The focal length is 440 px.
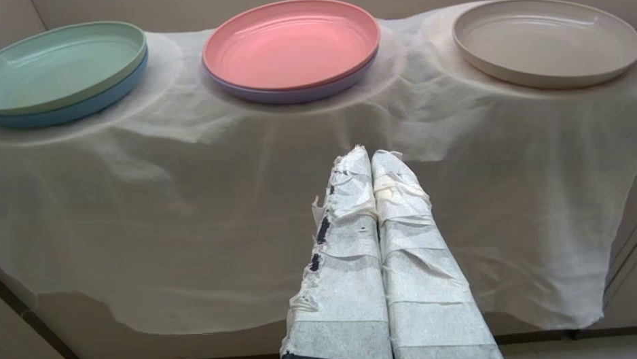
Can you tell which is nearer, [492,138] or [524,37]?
[492,138]

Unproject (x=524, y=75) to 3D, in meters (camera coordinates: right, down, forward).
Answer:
(0.200, -0.100, 0.424)

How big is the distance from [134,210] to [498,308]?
42.8cm

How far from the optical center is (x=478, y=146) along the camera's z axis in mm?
433

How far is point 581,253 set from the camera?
0.464m

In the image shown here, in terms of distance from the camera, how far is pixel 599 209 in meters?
0.456

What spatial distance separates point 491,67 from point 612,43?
6.35 inches

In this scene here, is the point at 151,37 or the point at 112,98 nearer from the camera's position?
the point at 112,98

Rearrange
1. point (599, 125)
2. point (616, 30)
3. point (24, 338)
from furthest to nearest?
1. point (24, 338)
2. point (616, 30)
3. point (599, 125)

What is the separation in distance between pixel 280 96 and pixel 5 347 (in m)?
0.562

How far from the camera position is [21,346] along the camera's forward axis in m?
0.632

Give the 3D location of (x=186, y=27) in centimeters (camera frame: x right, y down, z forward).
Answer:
(-20.4, -23.5, 69.8)

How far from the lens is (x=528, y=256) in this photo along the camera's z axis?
18.24 inches

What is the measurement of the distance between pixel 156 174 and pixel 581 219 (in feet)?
1.435

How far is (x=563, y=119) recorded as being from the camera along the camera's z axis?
421 mm

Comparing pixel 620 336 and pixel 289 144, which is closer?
pixel 289 144

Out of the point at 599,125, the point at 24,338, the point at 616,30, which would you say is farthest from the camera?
the point at 24,338

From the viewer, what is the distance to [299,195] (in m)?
0.435

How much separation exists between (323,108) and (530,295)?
0.313m

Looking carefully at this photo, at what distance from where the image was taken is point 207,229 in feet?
1.421

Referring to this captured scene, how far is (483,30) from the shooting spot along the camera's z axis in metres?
0.526

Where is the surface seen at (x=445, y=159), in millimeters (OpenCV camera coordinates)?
(127, -20, 435)

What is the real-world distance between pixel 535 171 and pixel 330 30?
0.891 ft
